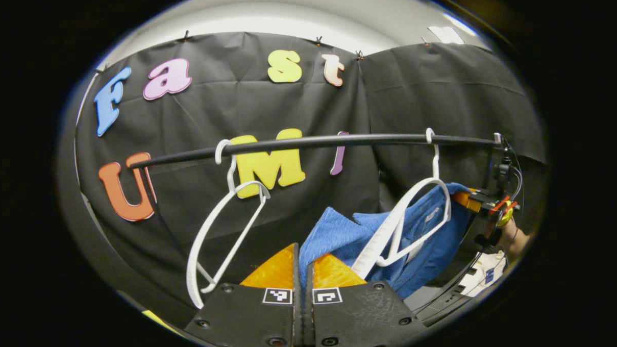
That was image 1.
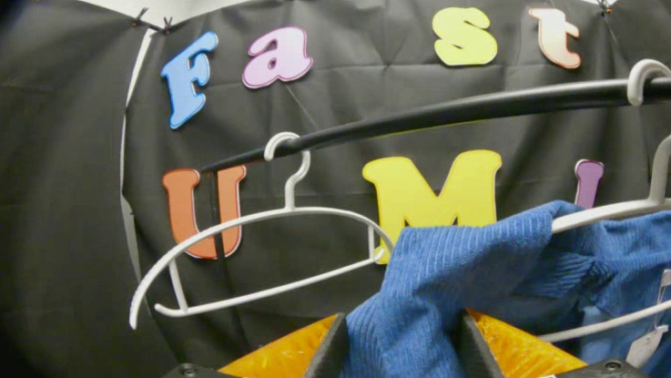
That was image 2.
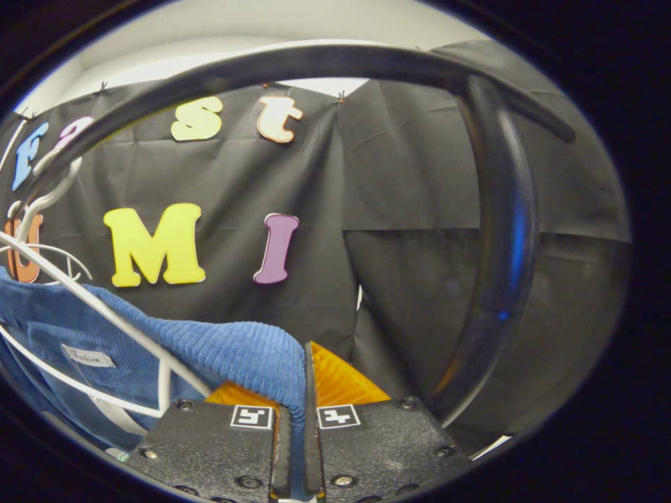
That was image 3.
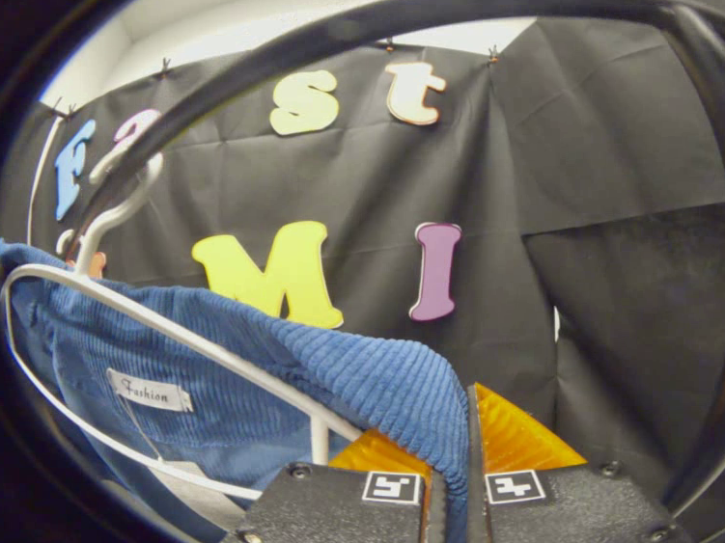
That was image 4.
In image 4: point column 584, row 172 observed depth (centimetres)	50.9
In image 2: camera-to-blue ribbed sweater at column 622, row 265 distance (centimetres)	9.2
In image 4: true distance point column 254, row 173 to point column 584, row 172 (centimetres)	78.0
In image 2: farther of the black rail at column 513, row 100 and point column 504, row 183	point column 504, row 183
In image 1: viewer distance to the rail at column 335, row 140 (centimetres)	18.7
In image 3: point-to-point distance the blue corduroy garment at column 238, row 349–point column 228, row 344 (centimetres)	0.7
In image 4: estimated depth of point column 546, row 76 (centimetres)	55.6
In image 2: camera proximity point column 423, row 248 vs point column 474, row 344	point column 474, row 344
